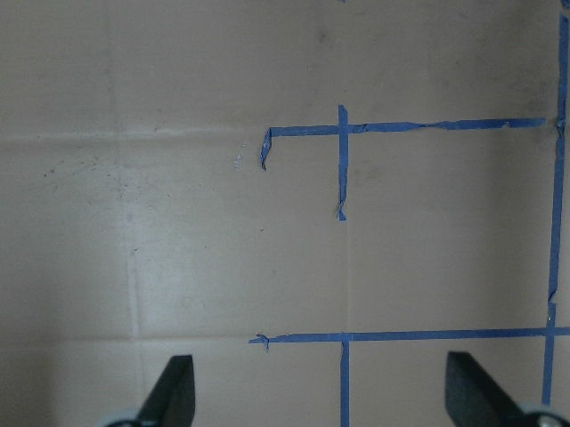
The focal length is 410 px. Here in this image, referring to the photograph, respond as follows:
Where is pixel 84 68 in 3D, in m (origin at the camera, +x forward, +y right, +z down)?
(0.454, -0.223, -0.160)

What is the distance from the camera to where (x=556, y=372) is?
0.49 meters

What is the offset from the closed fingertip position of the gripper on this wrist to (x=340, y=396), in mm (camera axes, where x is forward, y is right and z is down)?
(341, 53, 164)

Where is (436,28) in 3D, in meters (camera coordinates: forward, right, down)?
(0.445, 0.161, -0.199)

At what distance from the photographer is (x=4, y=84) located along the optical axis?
0.46 m

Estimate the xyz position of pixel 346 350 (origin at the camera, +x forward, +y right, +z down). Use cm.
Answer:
(49.3, 7.1, 16.4)

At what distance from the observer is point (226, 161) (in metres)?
0.47

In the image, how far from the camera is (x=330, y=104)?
456 millimetres

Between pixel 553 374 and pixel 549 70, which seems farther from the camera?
pixel 553 374

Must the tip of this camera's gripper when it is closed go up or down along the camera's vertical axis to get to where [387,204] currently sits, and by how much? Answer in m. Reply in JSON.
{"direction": "up", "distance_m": 0.068}

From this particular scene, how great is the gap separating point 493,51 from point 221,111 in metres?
0.30

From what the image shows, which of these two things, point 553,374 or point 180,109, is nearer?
point 180,109

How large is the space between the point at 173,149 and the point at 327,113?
17.7 centimetres

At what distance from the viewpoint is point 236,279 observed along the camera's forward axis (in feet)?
1.59

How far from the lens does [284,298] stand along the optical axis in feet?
1.59

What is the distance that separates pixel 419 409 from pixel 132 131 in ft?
1.55

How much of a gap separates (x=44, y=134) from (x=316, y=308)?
367 mm

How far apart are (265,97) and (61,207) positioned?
0.27 metres

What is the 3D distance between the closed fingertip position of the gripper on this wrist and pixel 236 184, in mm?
329

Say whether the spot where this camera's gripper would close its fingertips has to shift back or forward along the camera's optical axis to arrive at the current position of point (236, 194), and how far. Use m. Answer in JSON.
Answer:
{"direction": "forward", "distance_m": 0.311}

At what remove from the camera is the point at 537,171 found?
0.46 m

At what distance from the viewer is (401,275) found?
480 millimetres

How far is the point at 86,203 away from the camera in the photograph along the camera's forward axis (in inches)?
18.66

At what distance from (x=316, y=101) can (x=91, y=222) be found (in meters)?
0.29
